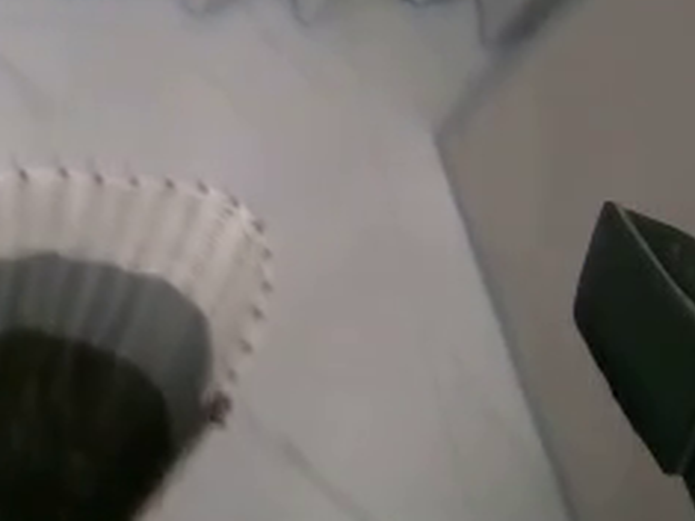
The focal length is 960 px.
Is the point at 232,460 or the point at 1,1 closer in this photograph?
the point at 232,460

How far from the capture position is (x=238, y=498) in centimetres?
122.1

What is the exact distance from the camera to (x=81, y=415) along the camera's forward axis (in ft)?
3.711

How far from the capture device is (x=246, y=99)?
5.023ft

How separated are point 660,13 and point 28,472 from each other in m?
0.959

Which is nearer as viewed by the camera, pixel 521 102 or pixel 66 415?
pixel 66 415

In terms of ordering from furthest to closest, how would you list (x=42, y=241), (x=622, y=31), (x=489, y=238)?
(x=489, y=238)
(x=622, y=31)
(x=42, y=241)

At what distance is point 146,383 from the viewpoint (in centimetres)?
109.2

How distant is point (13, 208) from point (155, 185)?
5.24 inches

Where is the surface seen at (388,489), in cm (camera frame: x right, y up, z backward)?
(4.9, -30.5, -130.8)

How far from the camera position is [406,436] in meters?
1.355

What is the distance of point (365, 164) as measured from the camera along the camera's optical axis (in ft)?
5.112

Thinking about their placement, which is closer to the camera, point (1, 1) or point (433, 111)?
point (1, 1)

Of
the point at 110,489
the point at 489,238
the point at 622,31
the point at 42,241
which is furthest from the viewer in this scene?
the point at 489,238

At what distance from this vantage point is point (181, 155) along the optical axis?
1.435 metres

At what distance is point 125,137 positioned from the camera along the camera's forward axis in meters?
1.414

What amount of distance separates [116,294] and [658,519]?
2.381 feet

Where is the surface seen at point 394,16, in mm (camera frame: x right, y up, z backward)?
(75, 429, -1735)

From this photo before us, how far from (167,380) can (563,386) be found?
59.0 centimetres

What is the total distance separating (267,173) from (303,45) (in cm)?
27.6

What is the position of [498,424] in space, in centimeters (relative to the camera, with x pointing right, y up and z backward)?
(20.4, -23.3, -142.1)

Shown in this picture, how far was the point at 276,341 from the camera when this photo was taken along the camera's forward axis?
4.414 feet

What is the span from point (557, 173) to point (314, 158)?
1.177 feet
